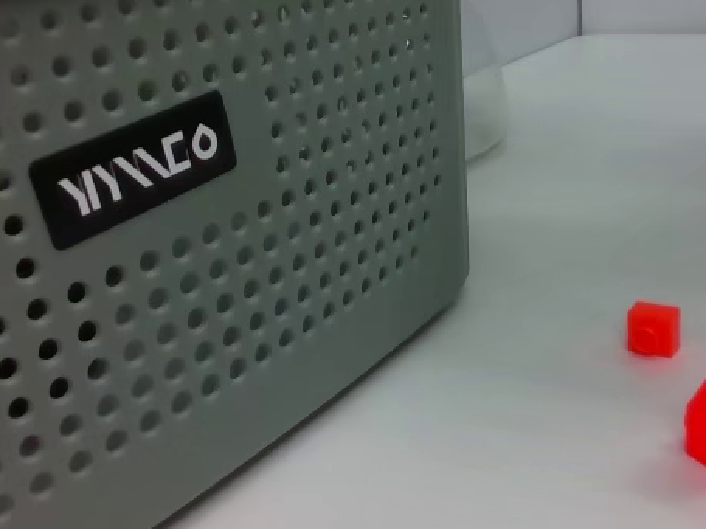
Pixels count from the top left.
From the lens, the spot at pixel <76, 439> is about 23.4 cm away.
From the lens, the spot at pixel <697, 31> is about 84.5 cm away.
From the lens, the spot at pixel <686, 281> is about 38.0 cm away.
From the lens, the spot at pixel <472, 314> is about 37.3 cm away.
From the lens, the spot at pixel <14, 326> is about 21.7 cm away.
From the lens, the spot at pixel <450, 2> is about 33.3 cm away.
